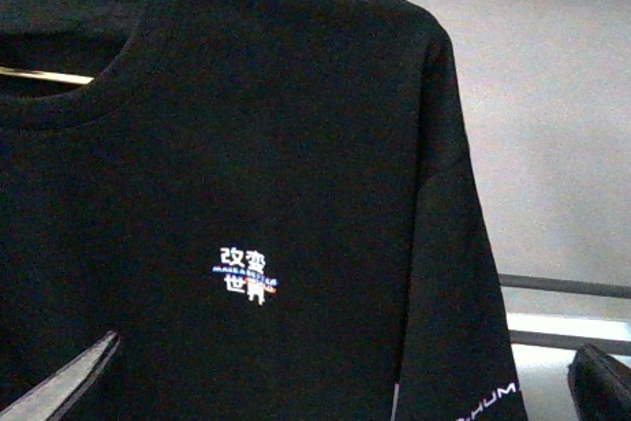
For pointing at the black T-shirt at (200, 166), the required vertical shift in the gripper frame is down.
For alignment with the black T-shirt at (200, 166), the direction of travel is left.
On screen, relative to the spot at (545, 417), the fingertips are higher.
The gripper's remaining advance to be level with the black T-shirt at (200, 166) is 19.9 centimetres.
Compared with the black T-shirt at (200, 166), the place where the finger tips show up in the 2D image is lower.
